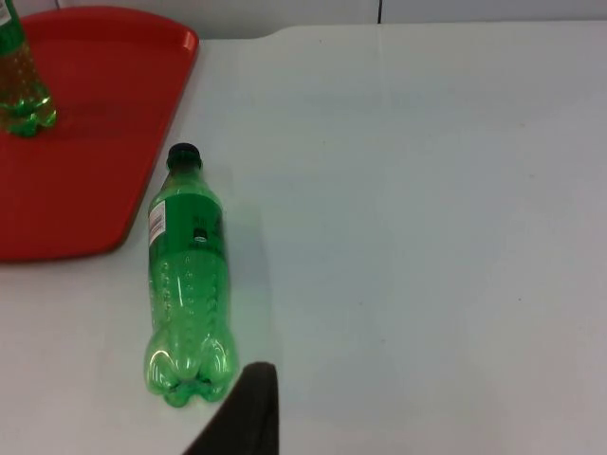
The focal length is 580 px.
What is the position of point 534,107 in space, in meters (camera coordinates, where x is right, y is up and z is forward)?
(0.242, 0.142, 0.608)

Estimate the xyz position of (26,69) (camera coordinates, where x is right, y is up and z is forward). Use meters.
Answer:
(-0.261, 0.165, 0.552)

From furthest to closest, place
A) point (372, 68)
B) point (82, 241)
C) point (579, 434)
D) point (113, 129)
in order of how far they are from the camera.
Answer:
point (372, 68), point (113, 129), point (82, 241), point (579, 434)

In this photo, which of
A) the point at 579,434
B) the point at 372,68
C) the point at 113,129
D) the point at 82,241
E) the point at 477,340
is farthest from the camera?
the point at 372,68

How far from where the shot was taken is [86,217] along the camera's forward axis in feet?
1.698

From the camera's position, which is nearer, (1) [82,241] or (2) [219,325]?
(2) [219,325]

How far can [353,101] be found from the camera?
0.622 meters

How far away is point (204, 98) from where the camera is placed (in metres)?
0.632

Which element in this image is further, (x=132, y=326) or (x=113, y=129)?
(x=113, y=129)

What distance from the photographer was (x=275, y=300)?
458 millimetres

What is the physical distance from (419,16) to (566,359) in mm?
470

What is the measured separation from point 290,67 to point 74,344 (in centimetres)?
39.3

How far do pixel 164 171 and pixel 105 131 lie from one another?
88 millimetres

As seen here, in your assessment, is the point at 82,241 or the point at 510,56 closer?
the point at 82,241

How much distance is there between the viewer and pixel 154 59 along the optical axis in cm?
67.5

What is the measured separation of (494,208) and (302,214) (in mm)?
172

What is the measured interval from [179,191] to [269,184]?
108 millimetres

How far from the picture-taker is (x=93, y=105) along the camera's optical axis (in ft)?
2.038

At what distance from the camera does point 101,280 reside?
476 mm

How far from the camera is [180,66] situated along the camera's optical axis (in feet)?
2.182

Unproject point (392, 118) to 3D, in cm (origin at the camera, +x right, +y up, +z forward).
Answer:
(9.3, 13.1, 60.3)

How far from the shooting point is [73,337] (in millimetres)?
442

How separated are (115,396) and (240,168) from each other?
245mm
